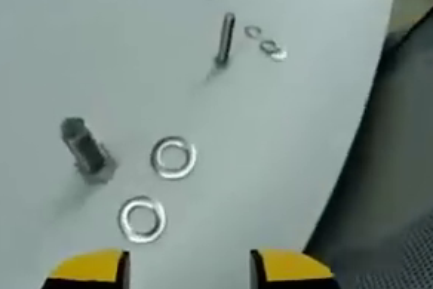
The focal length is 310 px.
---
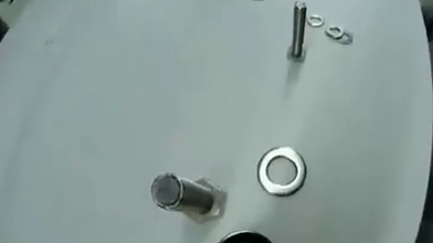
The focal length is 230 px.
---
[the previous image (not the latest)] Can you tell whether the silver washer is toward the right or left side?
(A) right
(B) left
(B)

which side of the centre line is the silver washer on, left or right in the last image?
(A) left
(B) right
(B)

